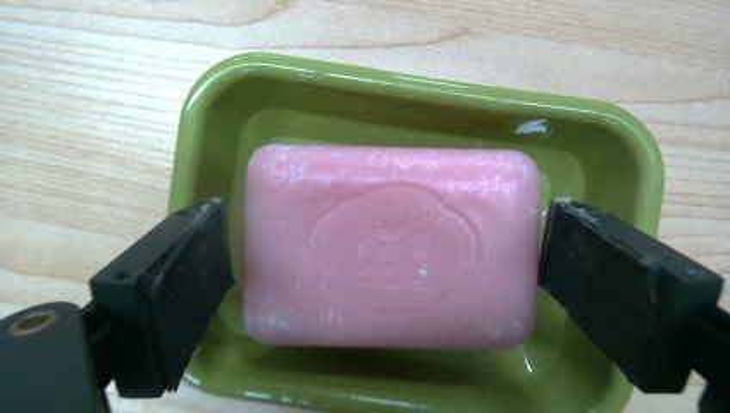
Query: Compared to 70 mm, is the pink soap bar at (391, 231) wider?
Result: no
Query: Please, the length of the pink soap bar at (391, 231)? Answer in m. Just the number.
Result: 0.061
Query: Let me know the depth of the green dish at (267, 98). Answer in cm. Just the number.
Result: 10.4
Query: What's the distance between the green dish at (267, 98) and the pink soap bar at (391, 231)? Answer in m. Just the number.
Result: 0.056
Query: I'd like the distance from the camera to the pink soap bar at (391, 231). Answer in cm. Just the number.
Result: 7.5
